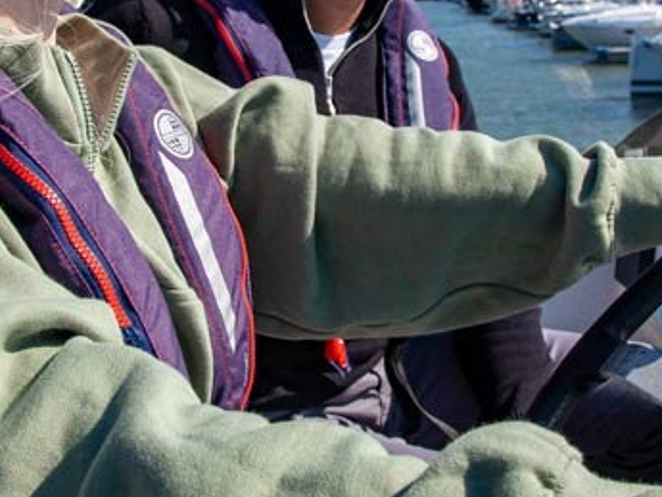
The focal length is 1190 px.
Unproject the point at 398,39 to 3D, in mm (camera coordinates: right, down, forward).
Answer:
(161, -504, 2840)

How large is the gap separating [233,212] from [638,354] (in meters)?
1.15

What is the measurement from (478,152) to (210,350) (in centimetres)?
51

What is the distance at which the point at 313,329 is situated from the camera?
1667 mm

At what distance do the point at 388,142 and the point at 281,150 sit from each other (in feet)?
0.49

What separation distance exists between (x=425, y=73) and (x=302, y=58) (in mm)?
313

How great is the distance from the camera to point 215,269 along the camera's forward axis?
1404mm

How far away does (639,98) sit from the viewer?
907 inches

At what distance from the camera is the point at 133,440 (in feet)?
2.66

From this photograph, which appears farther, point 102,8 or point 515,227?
point 102,8

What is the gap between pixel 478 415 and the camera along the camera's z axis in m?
2.73

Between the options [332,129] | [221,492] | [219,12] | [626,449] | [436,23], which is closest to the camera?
[221,492]

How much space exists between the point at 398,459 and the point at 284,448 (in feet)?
0.26

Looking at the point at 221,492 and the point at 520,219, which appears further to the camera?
the point at 520,219

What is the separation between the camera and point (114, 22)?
2.70 metres

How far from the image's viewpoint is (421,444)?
99.1 inches

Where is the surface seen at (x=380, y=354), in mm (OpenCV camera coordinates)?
(101, 210, 2447)

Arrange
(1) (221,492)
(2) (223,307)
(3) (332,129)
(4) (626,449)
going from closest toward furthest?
(1) (221,492) < (2) (223,307) < (3) (332,129) < (4) (626,449)

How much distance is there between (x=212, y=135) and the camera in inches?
64.0

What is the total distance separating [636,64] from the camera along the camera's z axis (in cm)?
2316

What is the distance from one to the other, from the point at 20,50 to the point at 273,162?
1.43ft

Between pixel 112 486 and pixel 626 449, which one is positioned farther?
pixel 626 449

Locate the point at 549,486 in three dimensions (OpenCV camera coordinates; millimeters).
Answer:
(131, 142, 736)
